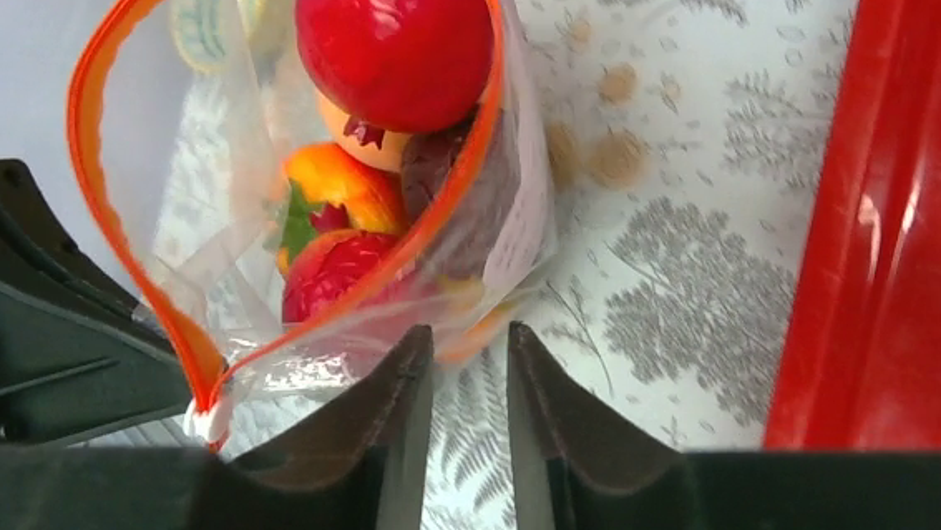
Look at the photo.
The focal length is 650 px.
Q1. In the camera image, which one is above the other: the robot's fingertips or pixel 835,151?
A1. Pixel 835,151

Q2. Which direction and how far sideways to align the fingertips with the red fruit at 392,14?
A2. Left 2.7 cm

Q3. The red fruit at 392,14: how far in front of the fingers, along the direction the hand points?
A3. 12.1 cm

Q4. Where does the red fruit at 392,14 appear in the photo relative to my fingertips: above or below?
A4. Above

